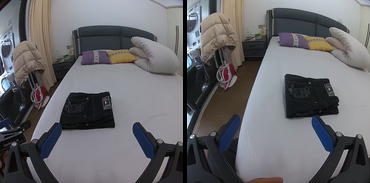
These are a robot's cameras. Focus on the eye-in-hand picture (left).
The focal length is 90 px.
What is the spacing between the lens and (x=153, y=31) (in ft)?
5.099

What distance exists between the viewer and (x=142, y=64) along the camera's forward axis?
0.997m

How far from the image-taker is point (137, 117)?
0.388m

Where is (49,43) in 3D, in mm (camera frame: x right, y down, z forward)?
(-984, -1115, 1605)

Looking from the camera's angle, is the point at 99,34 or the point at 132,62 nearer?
the point at 132,62

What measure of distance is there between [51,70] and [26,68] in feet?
3.059

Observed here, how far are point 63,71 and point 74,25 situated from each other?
1.204m

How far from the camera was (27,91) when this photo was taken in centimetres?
142.9

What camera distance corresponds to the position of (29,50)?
966 millimetres

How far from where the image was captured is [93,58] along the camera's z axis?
1237mm

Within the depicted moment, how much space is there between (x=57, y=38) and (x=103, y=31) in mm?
1134

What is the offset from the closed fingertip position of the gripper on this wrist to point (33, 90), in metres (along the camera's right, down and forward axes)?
(-1.065, -0.079, 1.216)

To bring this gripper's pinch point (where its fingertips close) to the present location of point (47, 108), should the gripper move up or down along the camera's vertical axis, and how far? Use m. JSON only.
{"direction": "down", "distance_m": 0.062}

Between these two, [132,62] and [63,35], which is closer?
[132,62]

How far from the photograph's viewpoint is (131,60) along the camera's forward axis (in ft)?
3.910

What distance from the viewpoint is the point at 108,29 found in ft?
5.415

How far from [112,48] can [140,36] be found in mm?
897

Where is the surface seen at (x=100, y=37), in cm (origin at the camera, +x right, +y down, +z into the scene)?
(20.0, -130.5, 180.4)

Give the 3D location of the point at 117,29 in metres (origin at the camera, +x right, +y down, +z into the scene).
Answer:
(0.604, -1.528, 1.644)

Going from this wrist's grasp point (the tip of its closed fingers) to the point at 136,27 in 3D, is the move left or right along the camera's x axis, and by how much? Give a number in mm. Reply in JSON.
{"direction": "right", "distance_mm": 1127}

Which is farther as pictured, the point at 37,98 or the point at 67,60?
the point at 67,60

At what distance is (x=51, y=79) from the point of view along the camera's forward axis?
6.127 feet

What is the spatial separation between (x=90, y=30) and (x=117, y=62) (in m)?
1.161

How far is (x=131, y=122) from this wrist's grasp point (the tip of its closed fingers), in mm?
322

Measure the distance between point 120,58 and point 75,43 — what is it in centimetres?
123.6
